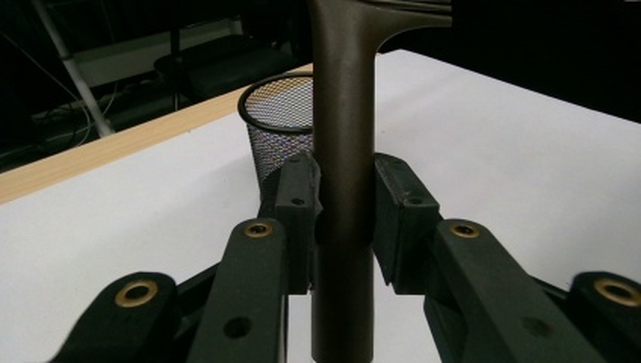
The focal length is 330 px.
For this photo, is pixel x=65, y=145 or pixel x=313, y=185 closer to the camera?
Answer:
pixel x=313, y=185
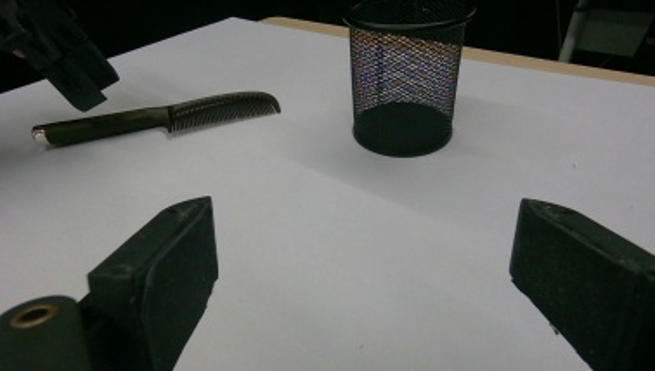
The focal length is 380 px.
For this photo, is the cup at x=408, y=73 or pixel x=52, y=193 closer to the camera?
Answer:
the cup at x=408, y=73
